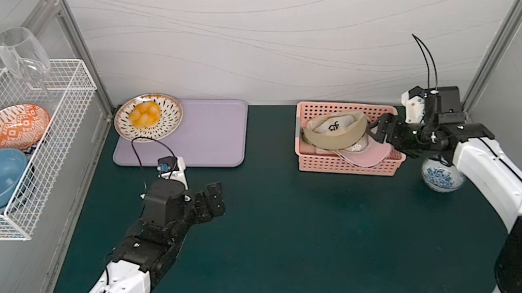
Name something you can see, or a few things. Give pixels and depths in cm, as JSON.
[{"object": "clear drinking glass", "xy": [31, 61], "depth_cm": 69.9}, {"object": "yellow fruit pieces", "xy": [147, 114], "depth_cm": 116.0}, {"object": "orange patterned bowl", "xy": [21, 126], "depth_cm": 72.9}]
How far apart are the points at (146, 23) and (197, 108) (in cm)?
30.5
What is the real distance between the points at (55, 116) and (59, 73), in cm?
9.5
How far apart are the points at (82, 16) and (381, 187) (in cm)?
93.3
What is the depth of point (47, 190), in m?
0.644
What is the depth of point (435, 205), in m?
1.029
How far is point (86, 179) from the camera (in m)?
1.117
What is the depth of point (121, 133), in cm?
111.5
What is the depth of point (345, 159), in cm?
95.5
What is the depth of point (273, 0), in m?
0.970
